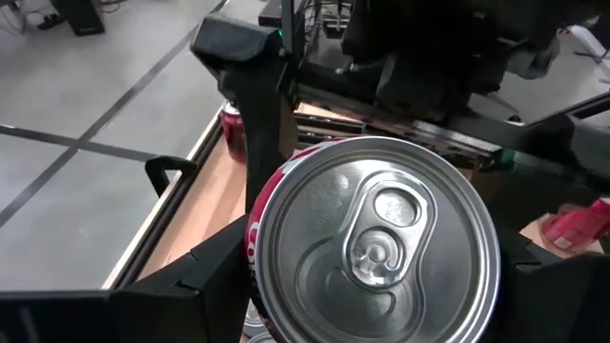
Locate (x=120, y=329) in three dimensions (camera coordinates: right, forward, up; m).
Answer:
(-0.024, 0.040, -0.020)

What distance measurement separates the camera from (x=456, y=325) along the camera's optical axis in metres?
0.07

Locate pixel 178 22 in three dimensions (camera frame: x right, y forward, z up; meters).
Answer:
(-1.250, 2.988, 1.479)

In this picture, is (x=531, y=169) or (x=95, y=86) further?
(x=95, y=86)

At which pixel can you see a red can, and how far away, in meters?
(376, 242), 0.075 meters

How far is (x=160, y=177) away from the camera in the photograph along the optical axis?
59.3 centimetres

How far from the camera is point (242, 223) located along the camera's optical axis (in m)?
0.09

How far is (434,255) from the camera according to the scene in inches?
2.88

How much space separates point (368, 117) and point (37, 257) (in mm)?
1777

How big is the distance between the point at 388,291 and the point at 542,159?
0.326ft

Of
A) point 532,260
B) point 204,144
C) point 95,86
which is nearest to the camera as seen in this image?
point 532,260

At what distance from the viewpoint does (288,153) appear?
0.497ft

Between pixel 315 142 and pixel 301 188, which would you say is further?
pixel 315 142

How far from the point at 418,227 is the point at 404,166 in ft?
0.05

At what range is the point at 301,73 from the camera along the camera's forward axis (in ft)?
0.46

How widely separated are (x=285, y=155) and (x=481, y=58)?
0.09m

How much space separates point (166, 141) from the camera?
1887 millimetres

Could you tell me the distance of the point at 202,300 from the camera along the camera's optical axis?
62 millimetres
